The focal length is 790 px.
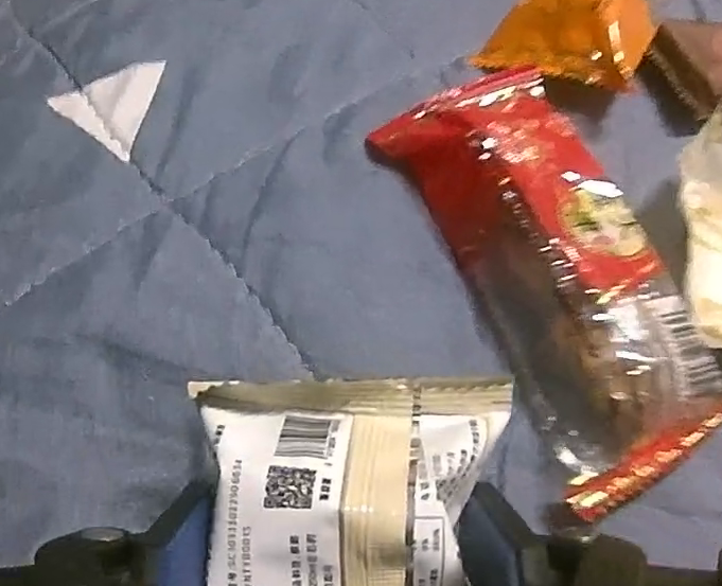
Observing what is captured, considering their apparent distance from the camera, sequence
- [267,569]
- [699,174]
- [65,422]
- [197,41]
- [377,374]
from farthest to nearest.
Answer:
[197,41] → [699,174] → [377,374] → [65,422] → [267,569]

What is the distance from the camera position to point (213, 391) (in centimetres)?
14.9

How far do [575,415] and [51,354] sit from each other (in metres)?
0.131

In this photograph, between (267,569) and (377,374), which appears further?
(377,374)

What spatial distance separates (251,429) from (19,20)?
8.44 inches

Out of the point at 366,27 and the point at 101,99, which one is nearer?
the point at 101,99

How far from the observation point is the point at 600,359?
183 mm

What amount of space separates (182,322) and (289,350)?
0.028m

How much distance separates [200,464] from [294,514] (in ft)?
0.164

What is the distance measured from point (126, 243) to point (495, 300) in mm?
101

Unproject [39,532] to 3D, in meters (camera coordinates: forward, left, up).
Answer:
(0.162, 0.072, -0.054)

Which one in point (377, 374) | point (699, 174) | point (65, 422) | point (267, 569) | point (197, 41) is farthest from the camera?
point (197, 41)

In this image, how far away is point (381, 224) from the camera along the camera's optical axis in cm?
22.3

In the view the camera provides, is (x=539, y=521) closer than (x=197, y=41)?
Yes

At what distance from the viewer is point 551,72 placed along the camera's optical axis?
0.846 ft

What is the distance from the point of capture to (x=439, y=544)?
13.0cm

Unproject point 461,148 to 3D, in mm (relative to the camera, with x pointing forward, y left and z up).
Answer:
(220, -28, 41)

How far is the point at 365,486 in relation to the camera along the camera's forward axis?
13.4 centimetres

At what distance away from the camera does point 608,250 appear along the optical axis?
7.83 inches

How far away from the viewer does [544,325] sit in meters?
0.196

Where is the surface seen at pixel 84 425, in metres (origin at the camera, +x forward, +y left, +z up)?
(0.178, 0.065, -0.031)

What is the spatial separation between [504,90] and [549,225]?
58 millimetres

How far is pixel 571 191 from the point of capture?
21.0cm
